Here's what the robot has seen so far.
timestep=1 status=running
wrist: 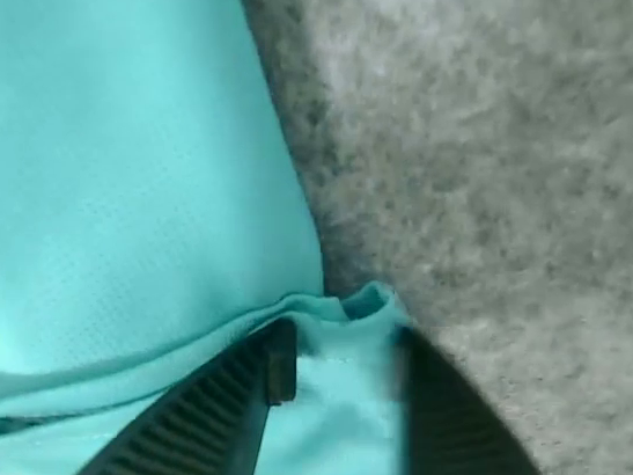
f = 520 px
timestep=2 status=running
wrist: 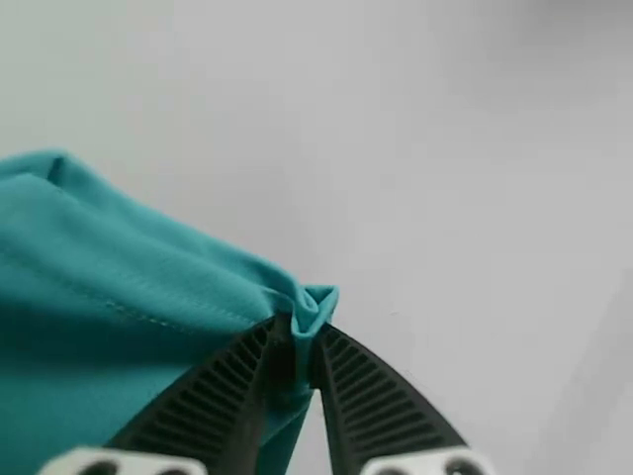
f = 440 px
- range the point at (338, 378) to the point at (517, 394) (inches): 9.3
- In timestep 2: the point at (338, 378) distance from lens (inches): 3.9
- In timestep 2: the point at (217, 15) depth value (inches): 10.0
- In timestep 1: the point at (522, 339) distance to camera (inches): 5.1
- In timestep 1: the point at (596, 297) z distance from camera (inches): 4.8
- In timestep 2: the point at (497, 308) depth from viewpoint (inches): 11.5
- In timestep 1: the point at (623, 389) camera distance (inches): 5.4
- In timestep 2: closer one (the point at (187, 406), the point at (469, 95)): point at (187, 406)
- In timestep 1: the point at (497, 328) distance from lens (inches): 5.0
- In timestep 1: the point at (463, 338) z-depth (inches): 5.1
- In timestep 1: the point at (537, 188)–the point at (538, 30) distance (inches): 1.2
